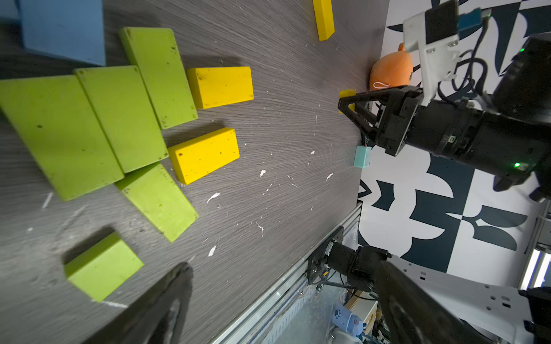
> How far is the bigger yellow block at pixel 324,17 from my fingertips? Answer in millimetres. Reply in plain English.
Distance from the claw tips to the bigger yellow block at pixel 324,17 is estimated at 328 millimetres.
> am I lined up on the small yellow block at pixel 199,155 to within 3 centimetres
No
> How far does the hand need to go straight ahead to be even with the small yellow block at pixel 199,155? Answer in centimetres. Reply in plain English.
Looking down the gripper's axis, the fingertips are behind the small yellow block at pixel 199,155 by 9.1 centimetres.
